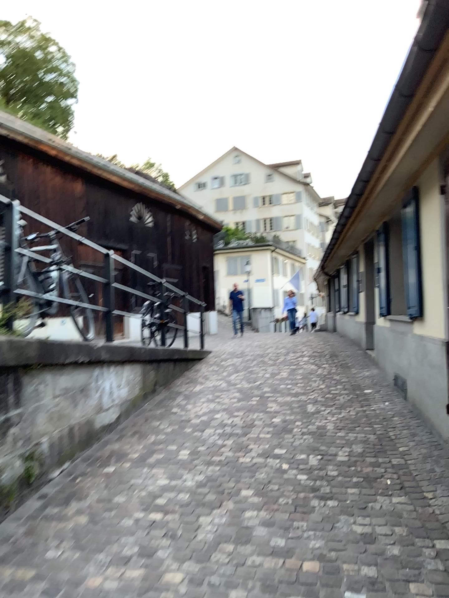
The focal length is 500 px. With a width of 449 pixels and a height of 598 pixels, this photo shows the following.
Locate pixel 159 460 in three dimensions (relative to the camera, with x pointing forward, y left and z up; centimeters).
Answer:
(397, 51, -134)

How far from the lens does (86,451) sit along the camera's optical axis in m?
4.26

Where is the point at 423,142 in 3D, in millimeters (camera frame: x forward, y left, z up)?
(3764, -1509, 1134)

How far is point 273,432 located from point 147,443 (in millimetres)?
1156

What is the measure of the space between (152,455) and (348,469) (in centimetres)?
156

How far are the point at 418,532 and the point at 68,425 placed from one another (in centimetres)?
265

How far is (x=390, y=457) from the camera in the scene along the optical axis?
12.7 feet

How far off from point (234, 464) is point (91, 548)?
1.39 meters

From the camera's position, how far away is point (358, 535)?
2760 millimetres

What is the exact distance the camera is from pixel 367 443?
420 centimetres

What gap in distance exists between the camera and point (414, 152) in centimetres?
400

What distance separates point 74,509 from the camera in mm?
3133

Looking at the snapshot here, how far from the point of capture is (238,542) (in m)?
2.73

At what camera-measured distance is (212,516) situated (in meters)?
3.02

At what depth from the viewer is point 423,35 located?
2641 mm

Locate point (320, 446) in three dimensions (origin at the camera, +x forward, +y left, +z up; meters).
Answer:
(4.18, -0.81, -1.29)
